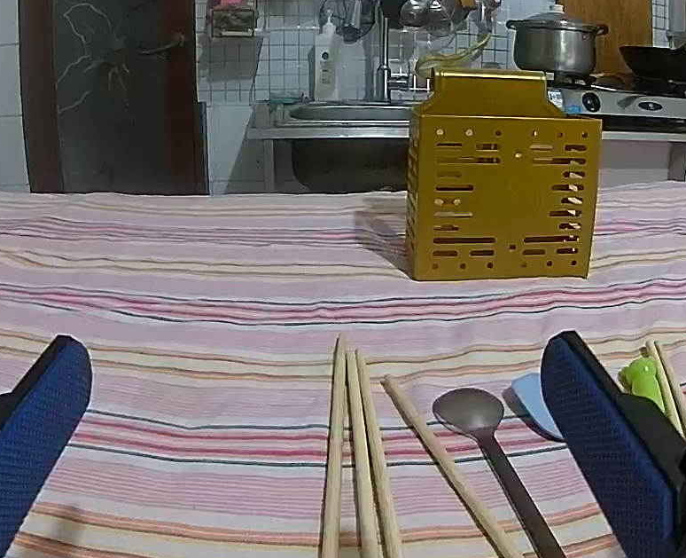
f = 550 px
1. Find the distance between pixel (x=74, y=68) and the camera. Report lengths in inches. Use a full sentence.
Along the camera's viewing axis, pixel (x=74, y=68) is 61.5 in out.
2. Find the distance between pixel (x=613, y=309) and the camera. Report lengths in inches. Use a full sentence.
Along the camera's viewing axis, pixel (x=613, y=309) is 14.6 in out.
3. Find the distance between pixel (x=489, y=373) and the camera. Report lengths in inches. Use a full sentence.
Along the camera's viewing axis, pixel (x=489, y=373) is 12.2 in out.
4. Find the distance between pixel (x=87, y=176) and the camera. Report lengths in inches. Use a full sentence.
Along the camera's viewing axis, pixel (x=87, y=176) is 67.7 in out.
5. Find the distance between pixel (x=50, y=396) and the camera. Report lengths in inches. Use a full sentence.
Along the camera's viewing axis, pixel (x=50, y=396) is 3.6 in out.
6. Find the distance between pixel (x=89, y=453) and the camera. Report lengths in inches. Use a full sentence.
Along the camera's viewing axis, pixel (x=89, y=453) is 9.1 in out.
